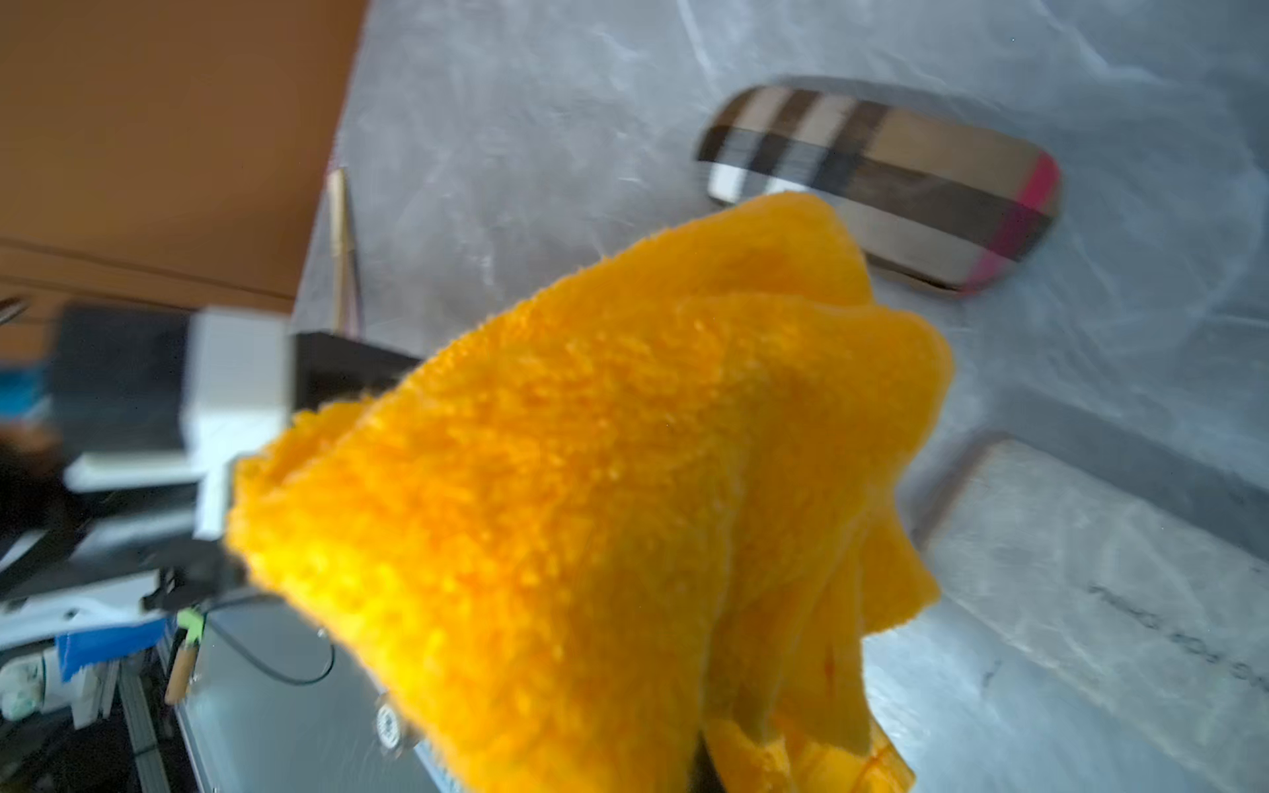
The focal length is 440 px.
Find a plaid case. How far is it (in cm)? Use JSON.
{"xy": [940, 193], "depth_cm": 18.9}
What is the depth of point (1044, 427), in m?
0.192
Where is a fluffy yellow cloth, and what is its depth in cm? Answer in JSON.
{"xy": [566, 439], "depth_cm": 5.4}
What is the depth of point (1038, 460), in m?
0.168
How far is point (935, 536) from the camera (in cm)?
18.4
